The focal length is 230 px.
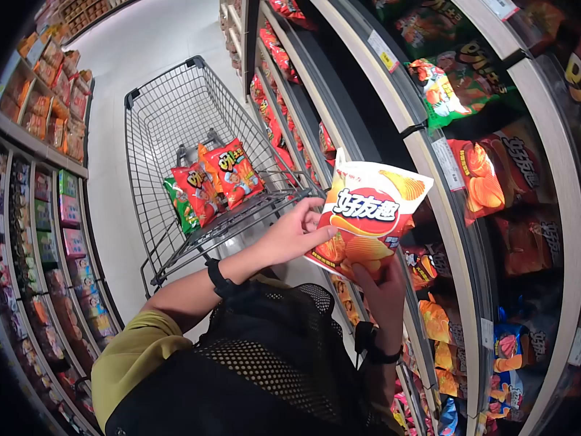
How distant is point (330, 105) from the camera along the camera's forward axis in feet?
1.939

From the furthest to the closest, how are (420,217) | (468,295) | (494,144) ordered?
1. (420,217)
2. (468,295)
3. (494,144)

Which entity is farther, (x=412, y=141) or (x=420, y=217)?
(x=420, y=217)

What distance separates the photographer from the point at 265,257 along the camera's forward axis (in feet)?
1.101

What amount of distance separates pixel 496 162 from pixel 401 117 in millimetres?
194

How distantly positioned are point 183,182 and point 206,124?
15.55 inches

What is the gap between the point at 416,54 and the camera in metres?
0.325

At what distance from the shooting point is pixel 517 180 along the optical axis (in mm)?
223

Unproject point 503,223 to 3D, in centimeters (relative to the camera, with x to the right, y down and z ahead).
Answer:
(45.5, 1.6, 32.1)

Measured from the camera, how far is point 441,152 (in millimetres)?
314

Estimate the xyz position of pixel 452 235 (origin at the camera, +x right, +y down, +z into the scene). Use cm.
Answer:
(28.8, 3.4, 32.4)

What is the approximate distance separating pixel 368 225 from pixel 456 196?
191mm

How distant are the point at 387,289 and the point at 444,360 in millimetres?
560

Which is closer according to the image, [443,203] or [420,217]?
[443,203]

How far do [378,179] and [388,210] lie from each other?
4.9 cm

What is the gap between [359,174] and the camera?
31.7 cm

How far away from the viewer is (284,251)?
0.337 metres

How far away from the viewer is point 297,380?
225mm

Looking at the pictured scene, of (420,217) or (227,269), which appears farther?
(420,217)

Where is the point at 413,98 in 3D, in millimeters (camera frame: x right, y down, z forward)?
(228, -228, 336)

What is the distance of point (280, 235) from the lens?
0.349m

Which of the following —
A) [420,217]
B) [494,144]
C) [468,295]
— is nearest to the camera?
[494,144]

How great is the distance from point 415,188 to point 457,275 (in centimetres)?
21.1
